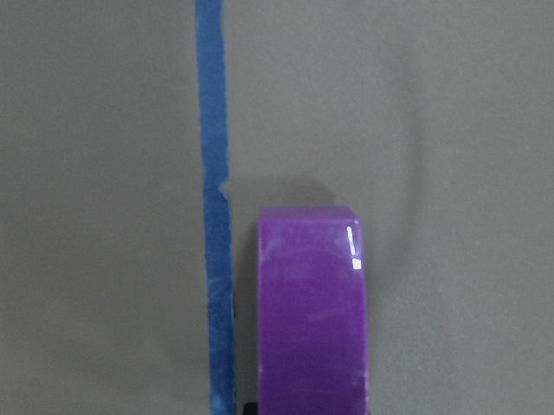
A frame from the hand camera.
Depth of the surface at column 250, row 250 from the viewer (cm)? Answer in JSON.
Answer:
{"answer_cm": 15.2}
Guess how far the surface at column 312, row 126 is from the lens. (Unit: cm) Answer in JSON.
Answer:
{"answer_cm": 14.8}
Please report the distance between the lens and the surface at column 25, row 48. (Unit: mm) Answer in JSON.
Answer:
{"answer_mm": 142}
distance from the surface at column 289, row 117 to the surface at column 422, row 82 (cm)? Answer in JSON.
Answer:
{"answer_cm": 5.0}
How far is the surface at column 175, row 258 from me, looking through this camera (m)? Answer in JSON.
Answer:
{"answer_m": 0.151}
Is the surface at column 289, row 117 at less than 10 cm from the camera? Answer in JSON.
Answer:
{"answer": false}
